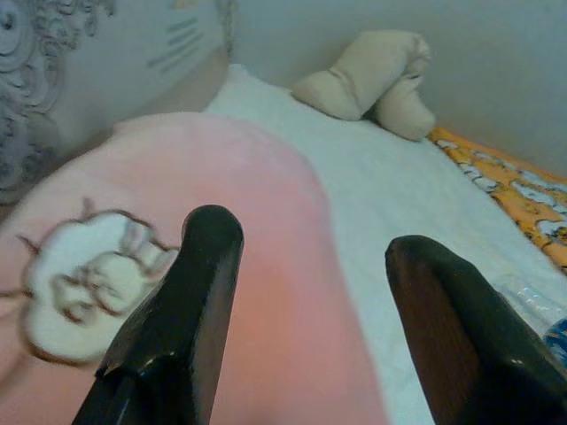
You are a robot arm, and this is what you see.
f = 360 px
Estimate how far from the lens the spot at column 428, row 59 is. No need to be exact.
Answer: around 1121 millimeters
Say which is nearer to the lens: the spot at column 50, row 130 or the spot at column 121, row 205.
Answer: the spot at column 121, row 205
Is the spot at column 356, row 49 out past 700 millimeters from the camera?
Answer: yes
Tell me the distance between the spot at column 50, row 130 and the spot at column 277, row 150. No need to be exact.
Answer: around 194 millimeters
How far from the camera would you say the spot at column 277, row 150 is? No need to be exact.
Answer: around 344 millimeters
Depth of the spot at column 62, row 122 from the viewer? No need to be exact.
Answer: around 319 millimeters
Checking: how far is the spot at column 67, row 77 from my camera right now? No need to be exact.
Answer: around 316 millimeters
